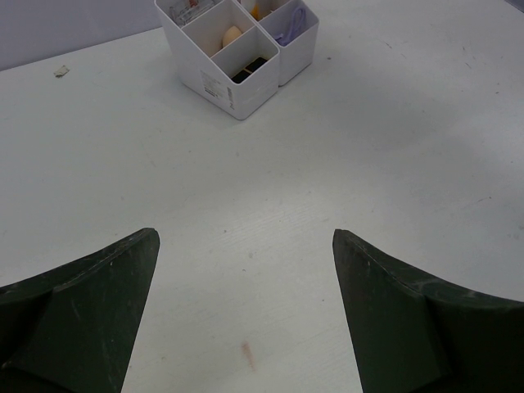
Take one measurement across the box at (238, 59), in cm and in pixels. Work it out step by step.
Physical span ~ 22.1 cm
Edge pixels: (174, 59), (312, 59)
Apparent span = 312 - 174 = 138 px
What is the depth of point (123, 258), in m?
0.114
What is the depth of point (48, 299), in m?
0.074
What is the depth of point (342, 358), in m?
0.326
